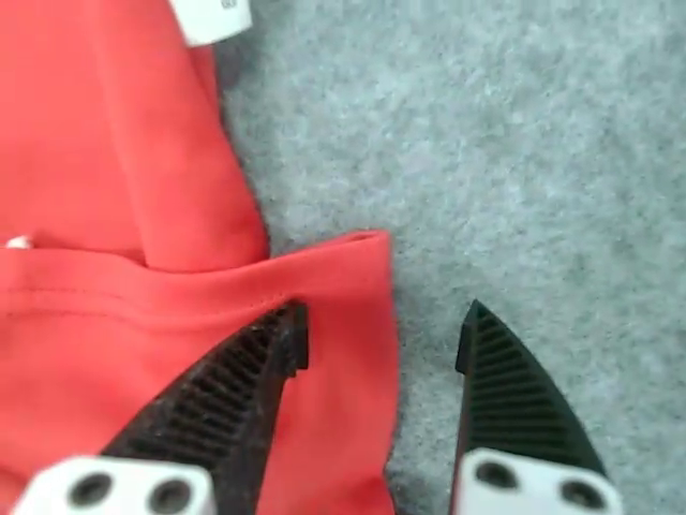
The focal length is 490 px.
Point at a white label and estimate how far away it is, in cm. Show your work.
Position in the image: (211, 16)
Opposite edges: (178, 23), (252, 23)
Span in the image = 252 − 178 = 74 px
True span ≈ 1.5 cm
Depth = focal length × true span ÷ span in the image = 490 × 1.5 ÷ 74 = 9.9 cm
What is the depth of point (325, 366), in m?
0.136
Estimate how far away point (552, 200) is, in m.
0.121
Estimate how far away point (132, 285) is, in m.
0.125
